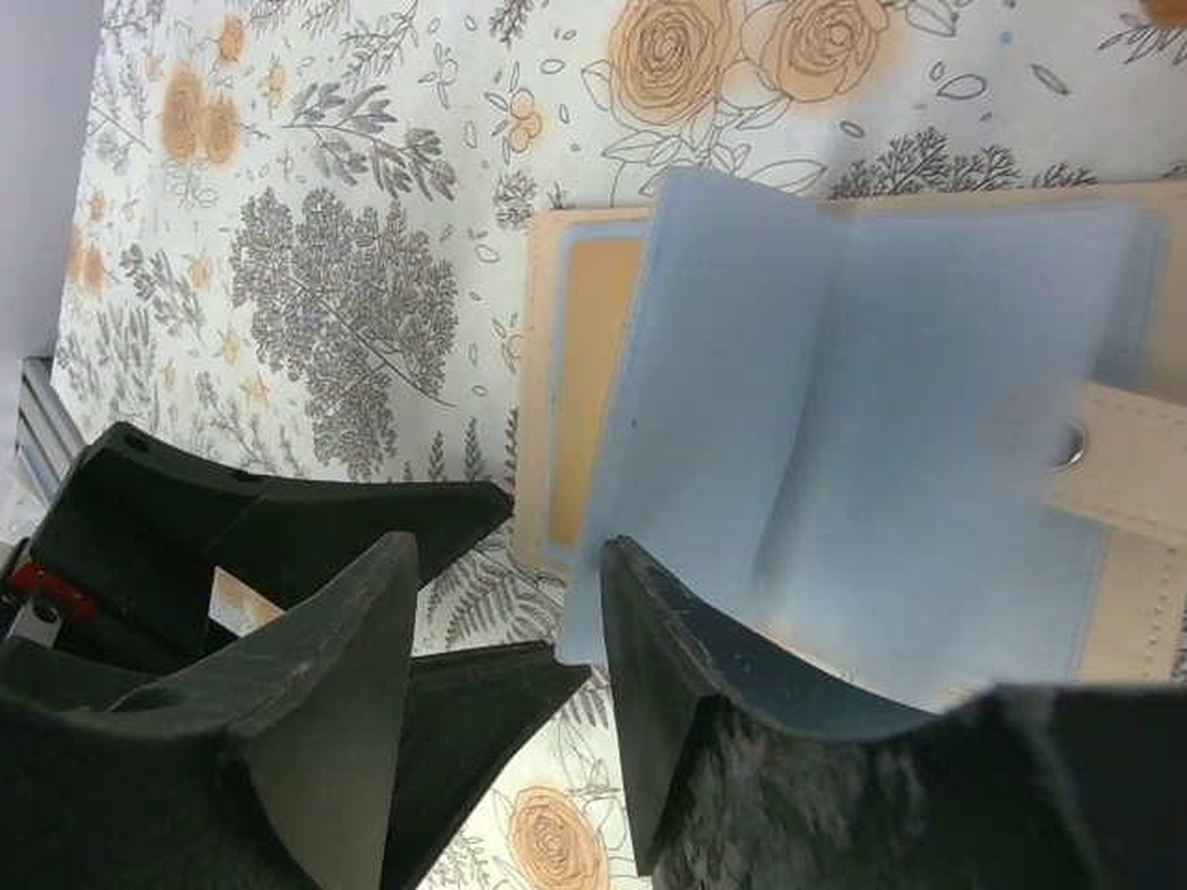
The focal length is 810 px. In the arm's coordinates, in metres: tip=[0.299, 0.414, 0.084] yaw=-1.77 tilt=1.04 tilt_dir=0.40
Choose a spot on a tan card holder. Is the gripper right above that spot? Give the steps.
Tan card holder: pixel (1178, 471)
Where the gripper would land: (720, 508)
Offset right in the picture ≈ 0.093 m
Offset up in the picture ≈ 0.017 m
Picture right, in the arm's axes = (cos(yaw), sin(yaw)) = (cos(-1.77), sin(-1.77)) = (-0.198, -0.980)
Picture up, in the arm's axes = (-sin(yaw), cos(yaw)) = (0.980, -0.198)
Move = offset right × picture right + offset up × picture up = 0.093 × (-0.198, -0.980) + 0.017 × (0.980, -0.198) = (-0.002, -0.095) m
Target = tip + move = (0.299, 0.414) + (-0.002, -0.095) = (0.297, 0.319) m
Length of the move = √((-0.002)² + (-0.095)²) = 0.095 m
Lined up (within 0.02 m)? 0.095 ≥ 0.02, so no
